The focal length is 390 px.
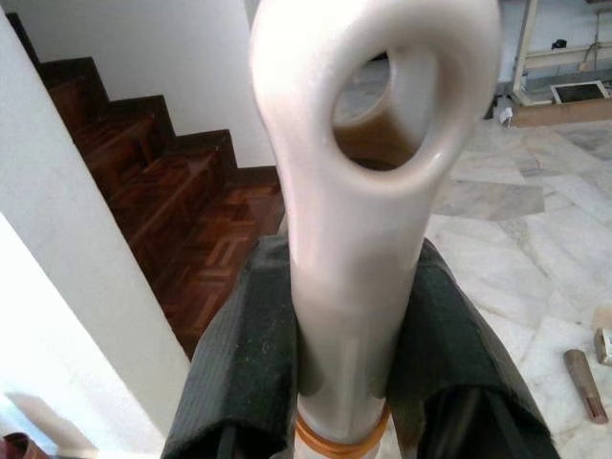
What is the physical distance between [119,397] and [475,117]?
839mm

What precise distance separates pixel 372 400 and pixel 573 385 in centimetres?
104.8

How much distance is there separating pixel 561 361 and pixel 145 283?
0.959 meters

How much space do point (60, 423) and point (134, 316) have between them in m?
0.393

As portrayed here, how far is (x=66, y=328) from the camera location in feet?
2.043

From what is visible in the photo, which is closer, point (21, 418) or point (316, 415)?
point (316, 415)

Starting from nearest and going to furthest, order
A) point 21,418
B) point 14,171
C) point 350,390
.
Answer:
point 350,390 → point 14,171 → point 21,418

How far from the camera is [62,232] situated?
0.542 m

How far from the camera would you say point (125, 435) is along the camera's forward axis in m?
0.823

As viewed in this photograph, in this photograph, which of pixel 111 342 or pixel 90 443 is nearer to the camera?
pixel 111 342

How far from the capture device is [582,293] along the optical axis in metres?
1.096

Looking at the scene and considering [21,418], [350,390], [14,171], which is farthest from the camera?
[21,418]

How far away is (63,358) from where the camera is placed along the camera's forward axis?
0.680 meters

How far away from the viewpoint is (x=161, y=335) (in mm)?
748

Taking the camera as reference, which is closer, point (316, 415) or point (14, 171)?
point (316, 415)

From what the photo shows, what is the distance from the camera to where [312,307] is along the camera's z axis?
61 millimetres

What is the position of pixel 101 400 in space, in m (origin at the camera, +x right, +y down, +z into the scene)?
(-0.405, 0.333, 0.749)

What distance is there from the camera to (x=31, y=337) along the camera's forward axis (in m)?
0.656

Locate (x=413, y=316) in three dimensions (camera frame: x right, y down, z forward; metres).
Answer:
(0.019, 0.016, 0.071)

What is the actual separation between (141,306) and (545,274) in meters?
1.119

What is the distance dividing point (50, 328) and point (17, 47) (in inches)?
16.53

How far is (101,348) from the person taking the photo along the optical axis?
2.024 ft

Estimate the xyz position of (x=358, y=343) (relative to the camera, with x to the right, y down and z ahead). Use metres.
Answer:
(0.008, 0.019, 0.064)
